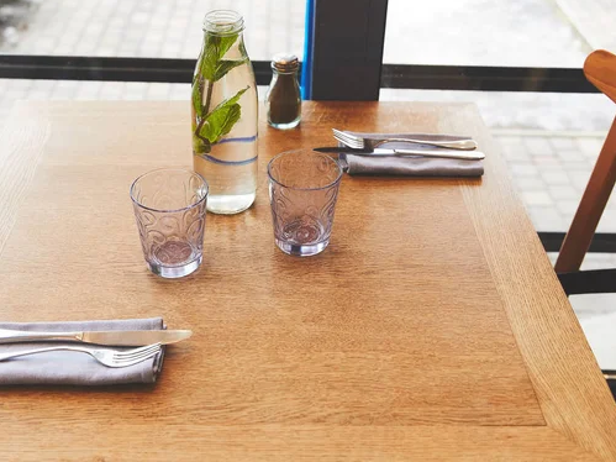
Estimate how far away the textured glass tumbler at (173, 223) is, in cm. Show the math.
Edges: (168, 167), (168, 279)
True span ~ 14.0 cm
Span in the image = 279 - 167 = 112 px
Focal length ~ 720 px
Depth = focal length * true span / span in the image = 720 * 14.0 / 112 = 90.0 cm
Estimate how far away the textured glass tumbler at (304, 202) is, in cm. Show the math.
Edges: (304, 149), (304, 256)
True span ~ 14.1 cm
Span in the image = 256 - 149 = 107 px
Depth = focal length * true span / span in the image = 720 * 14.1 / 107 = 94.9 cm
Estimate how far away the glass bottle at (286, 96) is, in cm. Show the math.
Edges: (284, 54), (284, 130)
True span ~ 12.7 cm
Span in the image = 130 - 54 = 76 px
Depth = focal length * true span / span in the image = 720 * 12.7 / 76 = 120.3 cm
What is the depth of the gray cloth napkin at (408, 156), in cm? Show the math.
Edges: (339, 154), (482, 161)
True span ~ 22.5 cm
Span in the image = sqrt((482 - 339)**2 + (161 - 154)**2) = 143 px
Depth = focal length * true span / span in the image = 720 * 22.5 / 143 = 113.3 cm
